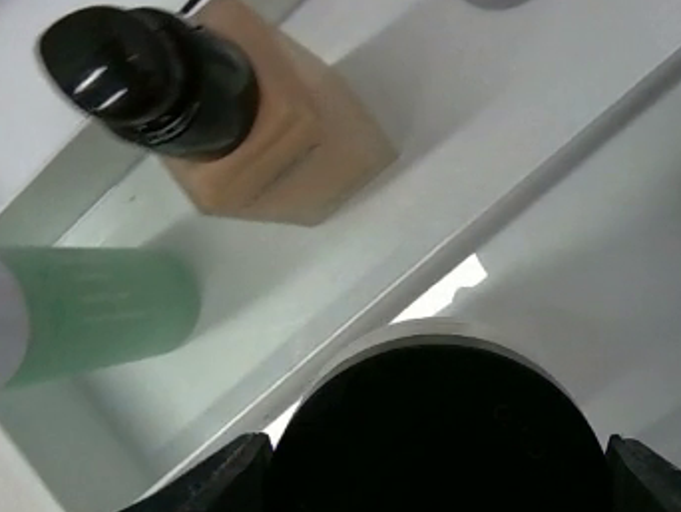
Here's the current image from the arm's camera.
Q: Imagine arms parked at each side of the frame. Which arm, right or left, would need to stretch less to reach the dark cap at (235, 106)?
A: left
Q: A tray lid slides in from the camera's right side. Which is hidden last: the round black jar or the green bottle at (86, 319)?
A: the green bottle
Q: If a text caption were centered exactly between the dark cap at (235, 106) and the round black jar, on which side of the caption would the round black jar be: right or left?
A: right
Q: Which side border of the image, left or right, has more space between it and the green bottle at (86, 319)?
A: right
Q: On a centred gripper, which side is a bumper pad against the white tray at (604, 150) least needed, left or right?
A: left
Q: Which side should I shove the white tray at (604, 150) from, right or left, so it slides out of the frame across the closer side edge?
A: left
